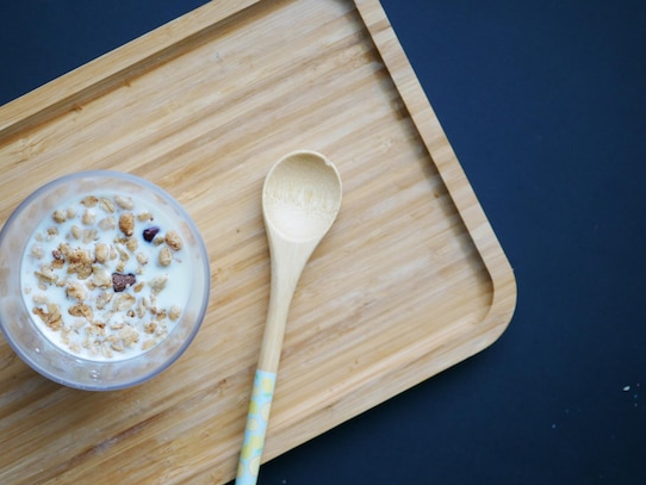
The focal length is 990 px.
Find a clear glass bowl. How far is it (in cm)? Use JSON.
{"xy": [24, 321], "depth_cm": 42.3}
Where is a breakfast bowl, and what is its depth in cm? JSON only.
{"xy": [99, 280], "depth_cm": 41.9}
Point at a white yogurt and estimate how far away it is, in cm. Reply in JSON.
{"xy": [105, 277], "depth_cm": 41.9}
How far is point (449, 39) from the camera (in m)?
0.486
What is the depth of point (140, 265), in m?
0.423
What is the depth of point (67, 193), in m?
0.427
